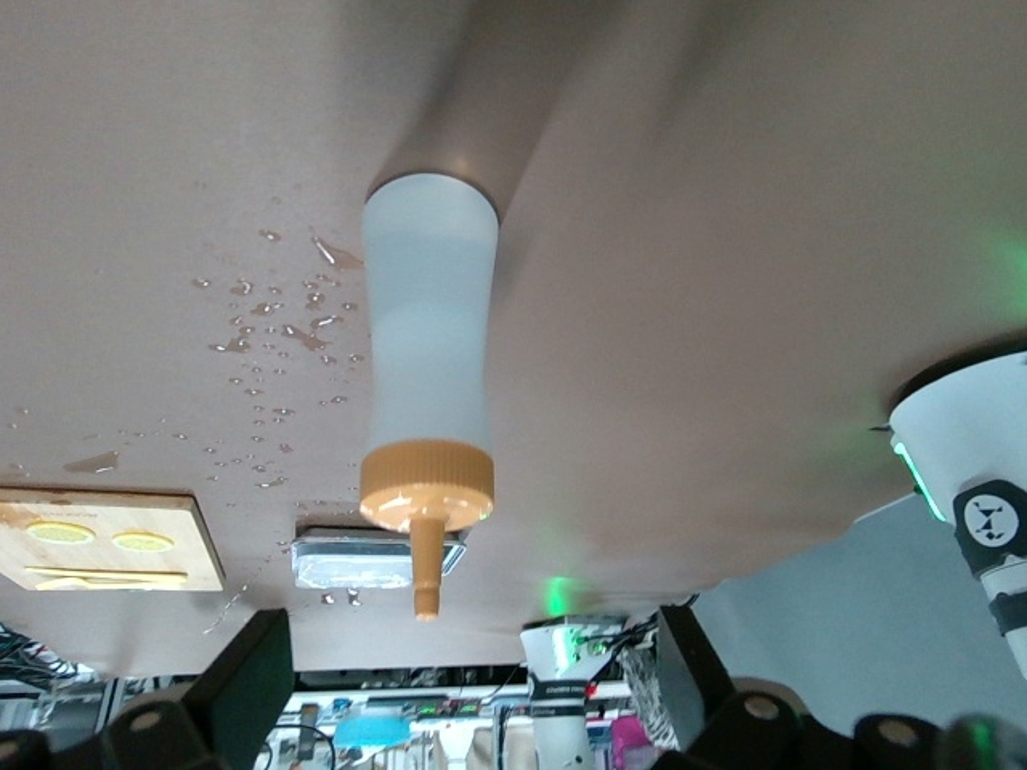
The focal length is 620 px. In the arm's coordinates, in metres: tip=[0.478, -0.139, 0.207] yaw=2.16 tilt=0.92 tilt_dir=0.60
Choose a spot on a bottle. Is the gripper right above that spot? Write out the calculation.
Bottle: at (424, 385)
Where the gripper would land: (472, 111)
Offset right in the image ≈ -0.023 m
Offset up in the image ≈ -0.039 m
Image right, in the arm's axes = (cos(yaw), sin(yaw)) = (cos(2.16), sin(2.16)) = (-0.556, 0.831)
Image up, in the arm's axes = (-sin(yaw), cos(yaw)) = (-0.831, -0.556)
Move = offset right × image right + offset up × image up = -0.023 × (-0.556, 0.831) + (-0.039) × (-0.831, -0.556) = (0.045, 0.003) m
New position = tip + move = (0.478, -0.139) + (0.045, 0.003) = (0.523, -0.136) m
Distance to move = √(0.045² + 0.003²) = 0.045 m
Lined up (within 0.02 m)? 0.045 ≥ 0.02, so no
